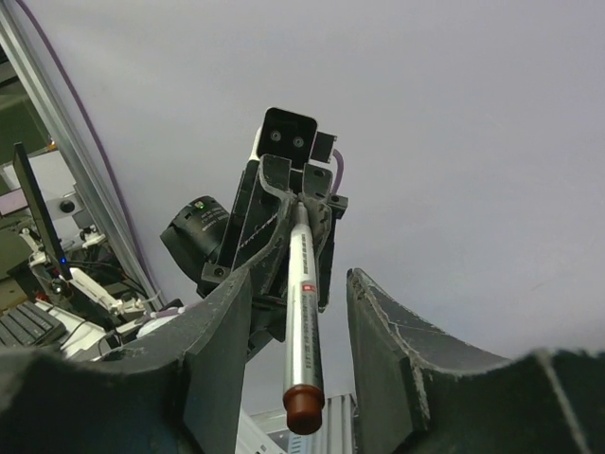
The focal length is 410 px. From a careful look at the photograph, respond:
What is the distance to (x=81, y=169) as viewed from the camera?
2.342 feet

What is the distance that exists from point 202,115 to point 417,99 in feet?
1.167

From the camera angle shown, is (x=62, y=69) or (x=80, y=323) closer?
(x=62, y=69)

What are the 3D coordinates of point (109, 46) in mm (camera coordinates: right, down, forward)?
(-315, -294, 665)

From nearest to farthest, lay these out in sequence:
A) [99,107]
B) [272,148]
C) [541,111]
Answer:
[272,148], [541,111], [99,107]

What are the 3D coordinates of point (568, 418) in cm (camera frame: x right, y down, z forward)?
(2.1, 1.5, 3.1)

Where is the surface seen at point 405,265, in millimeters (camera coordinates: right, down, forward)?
(192, 72, 760)

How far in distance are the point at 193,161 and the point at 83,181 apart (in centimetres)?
19.8

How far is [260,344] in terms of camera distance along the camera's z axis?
1.251 ft

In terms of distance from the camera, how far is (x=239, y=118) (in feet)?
2.261

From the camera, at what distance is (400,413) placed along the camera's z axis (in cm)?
6.4

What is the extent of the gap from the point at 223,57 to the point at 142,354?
66.2cm

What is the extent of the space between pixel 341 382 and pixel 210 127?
0.580m

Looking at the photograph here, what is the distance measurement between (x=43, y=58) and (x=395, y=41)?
0.574 metres

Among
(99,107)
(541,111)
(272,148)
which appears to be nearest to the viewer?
(272,148)

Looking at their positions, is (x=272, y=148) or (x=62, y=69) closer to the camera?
(x=272, y=148)

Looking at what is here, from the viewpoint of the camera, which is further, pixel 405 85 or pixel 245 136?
pixel 245 136

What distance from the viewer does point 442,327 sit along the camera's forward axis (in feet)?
2.625

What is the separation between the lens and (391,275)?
77.0cm

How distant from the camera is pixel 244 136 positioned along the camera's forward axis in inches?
27.51

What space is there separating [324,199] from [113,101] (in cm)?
58.1

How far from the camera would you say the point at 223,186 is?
733 millimetres

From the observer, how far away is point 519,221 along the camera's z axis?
28.02 inches
